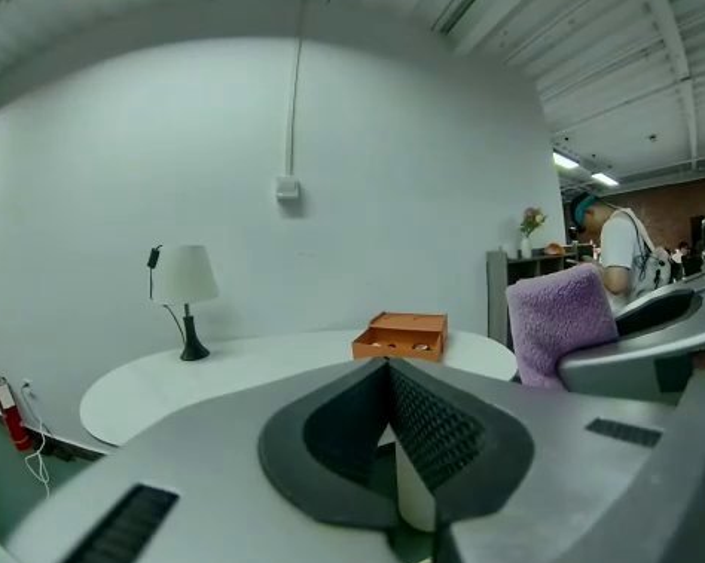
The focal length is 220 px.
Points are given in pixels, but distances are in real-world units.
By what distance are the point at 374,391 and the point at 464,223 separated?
3.759 ft

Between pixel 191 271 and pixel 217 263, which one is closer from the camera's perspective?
pixel 191 271

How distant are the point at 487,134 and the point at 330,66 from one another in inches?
38.54

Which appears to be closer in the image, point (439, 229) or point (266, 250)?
point (266, 250)

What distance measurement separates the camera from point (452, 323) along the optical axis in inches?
42.34

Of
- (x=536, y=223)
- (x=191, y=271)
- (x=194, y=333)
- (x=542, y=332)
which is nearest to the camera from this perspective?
(x=542, y=332)

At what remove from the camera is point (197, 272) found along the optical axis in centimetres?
63.4

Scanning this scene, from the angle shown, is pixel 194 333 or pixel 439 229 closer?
pixel 194 333

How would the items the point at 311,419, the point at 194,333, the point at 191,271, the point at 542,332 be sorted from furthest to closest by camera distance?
1. the point at 194,333
2. the point at 191,271
3. the point at 542,332
4. the point at 311,419

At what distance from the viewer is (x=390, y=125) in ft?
2.966

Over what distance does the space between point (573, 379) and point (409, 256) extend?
36.57 inches

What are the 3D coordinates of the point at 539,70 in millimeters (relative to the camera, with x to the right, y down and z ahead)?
(1522, -1755, 988)

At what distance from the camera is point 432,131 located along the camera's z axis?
951mm

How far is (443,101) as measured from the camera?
0.949m

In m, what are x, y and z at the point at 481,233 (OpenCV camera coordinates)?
(0.689, -0.247, 1.066)

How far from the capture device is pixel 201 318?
2.732ft

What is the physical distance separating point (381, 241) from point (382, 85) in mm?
813

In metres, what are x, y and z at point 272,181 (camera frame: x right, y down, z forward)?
(-0.327, -0.388, 0.834)

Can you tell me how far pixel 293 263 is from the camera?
887 mm

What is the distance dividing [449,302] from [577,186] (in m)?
4.966

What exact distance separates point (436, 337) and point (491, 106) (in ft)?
4.949

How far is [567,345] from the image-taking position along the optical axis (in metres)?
0.091

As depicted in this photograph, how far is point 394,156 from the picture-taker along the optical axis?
0.924 metres
